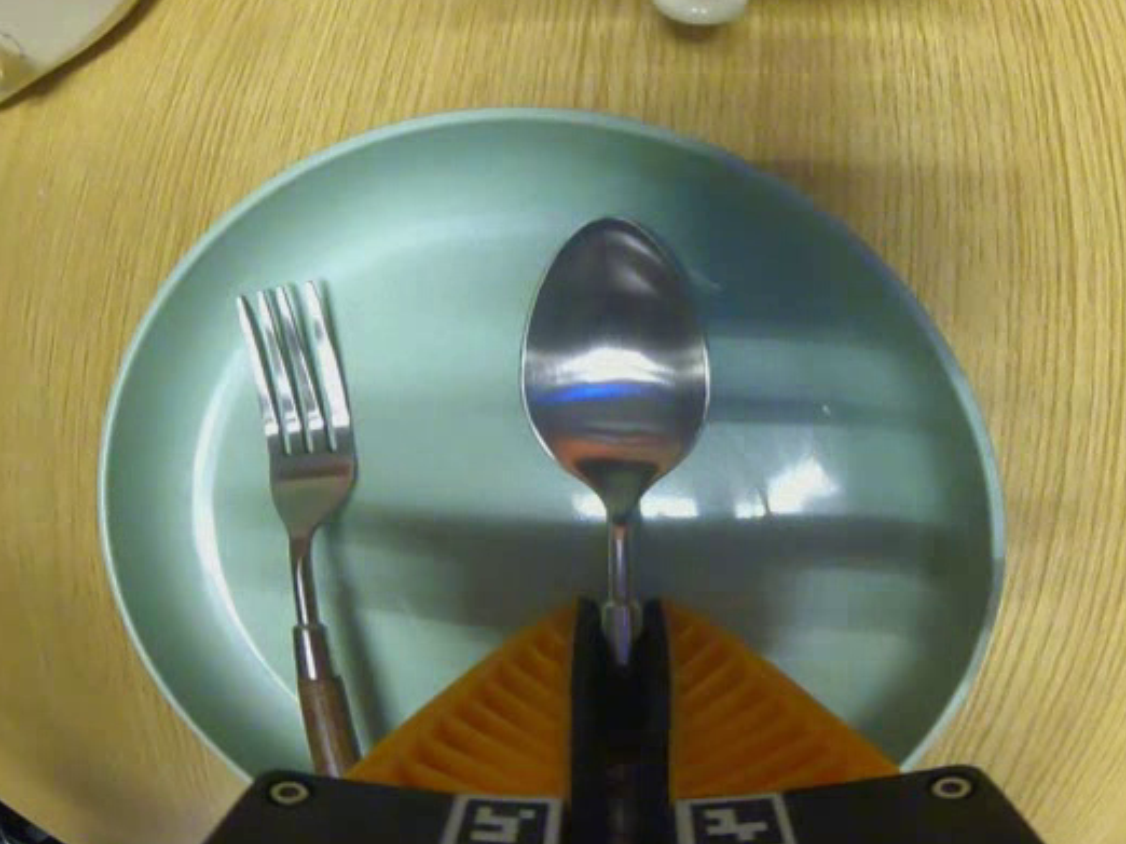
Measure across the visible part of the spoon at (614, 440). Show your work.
Real size ≈ 3.3 cm
Edge pixels: (557, 460), (706, 410)
Size in the image = √((706 − 557)² + (460 − 410)²) = 157 px
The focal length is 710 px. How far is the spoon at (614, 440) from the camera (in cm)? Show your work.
Depth = focal length × real size / size in the image = 710 × 3.3 / 157 = 14.9 cm
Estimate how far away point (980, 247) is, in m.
0.163
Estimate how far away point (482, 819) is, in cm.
6.1
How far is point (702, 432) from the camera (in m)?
0.154
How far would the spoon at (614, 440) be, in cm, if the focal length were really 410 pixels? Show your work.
Depth = focal length × real size / size in the image = 410 × 3.3 / 157 = 8.6 cm
